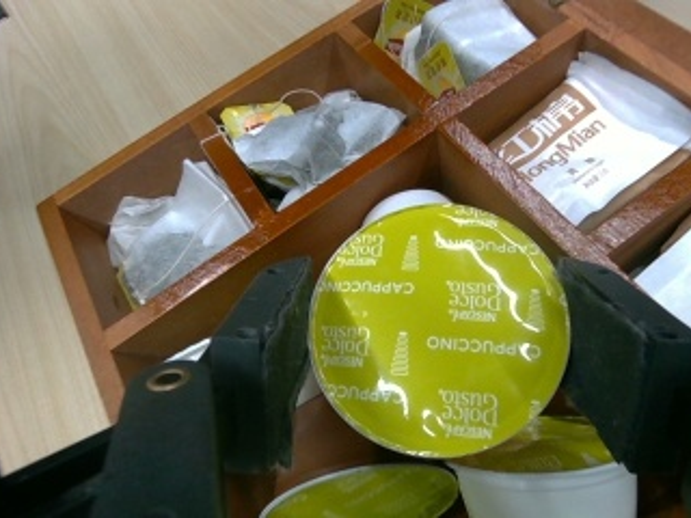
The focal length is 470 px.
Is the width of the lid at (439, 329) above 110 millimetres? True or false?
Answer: false
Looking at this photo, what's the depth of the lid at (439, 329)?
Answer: 8.0 centimetres
